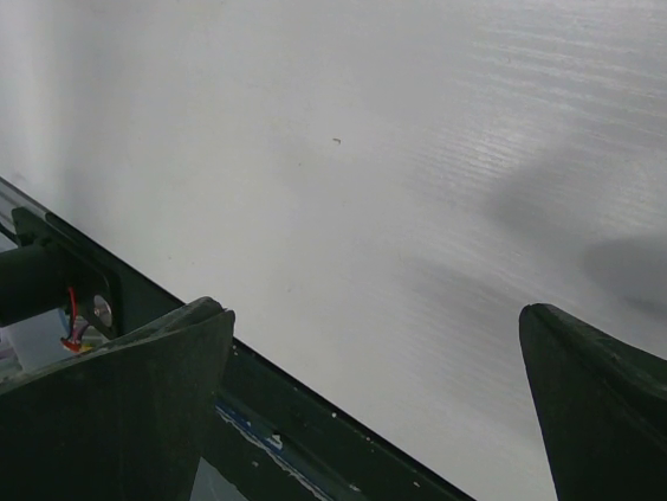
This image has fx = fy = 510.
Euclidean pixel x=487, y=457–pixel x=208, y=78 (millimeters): 229
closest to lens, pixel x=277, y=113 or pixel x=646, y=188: pixel x=646, y=188
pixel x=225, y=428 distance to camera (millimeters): 376
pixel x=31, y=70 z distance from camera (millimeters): 429
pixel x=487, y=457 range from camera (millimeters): 215
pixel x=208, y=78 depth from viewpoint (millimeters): 272
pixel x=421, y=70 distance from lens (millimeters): 183
